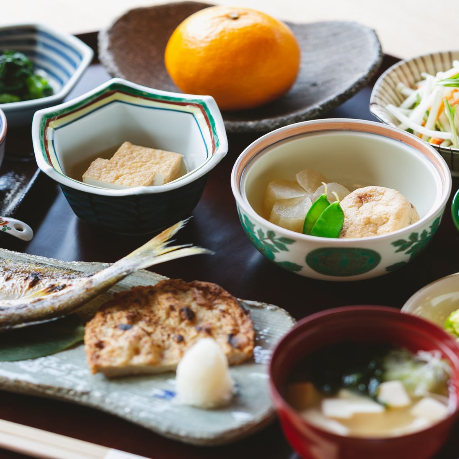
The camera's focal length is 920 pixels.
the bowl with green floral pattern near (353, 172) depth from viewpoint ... 55.1 centimeters
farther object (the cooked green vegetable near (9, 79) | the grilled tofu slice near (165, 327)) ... The cooked green vegetable
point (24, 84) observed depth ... 65.7 centimeters
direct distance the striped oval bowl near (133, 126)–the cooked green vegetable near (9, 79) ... 12.7 centimeters
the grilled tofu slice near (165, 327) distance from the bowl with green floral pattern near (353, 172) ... 16.4 centimeters
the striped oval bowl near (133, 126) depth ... 58.0 centimeters
